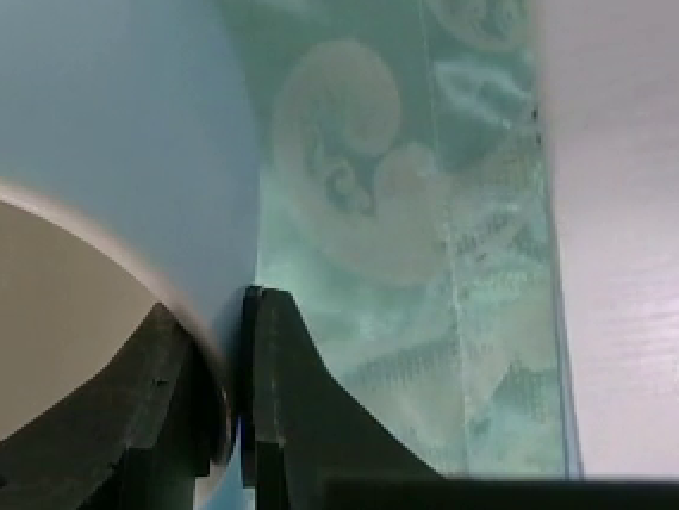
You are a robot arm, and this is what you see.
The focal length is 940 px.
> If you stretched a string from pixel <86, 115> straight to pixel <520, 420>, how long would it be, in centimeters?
approx. 20 cm
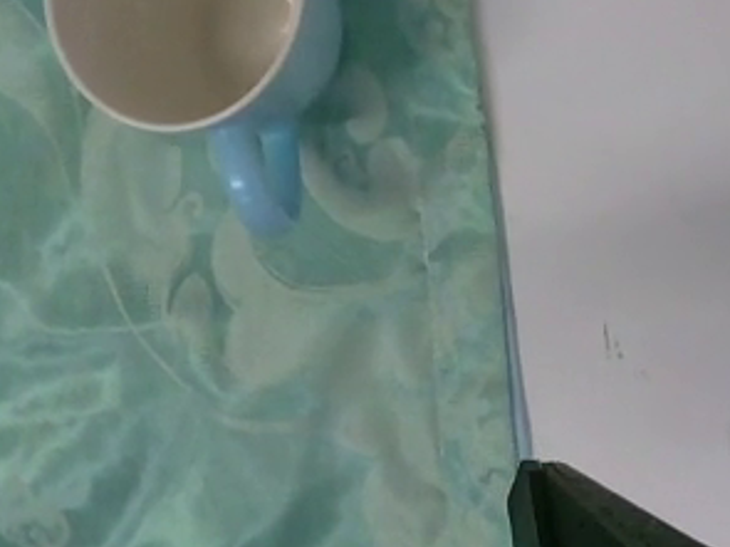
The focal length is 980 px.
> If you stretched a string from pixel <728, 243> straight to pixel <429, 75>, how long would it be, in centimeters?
approx. 12 cm
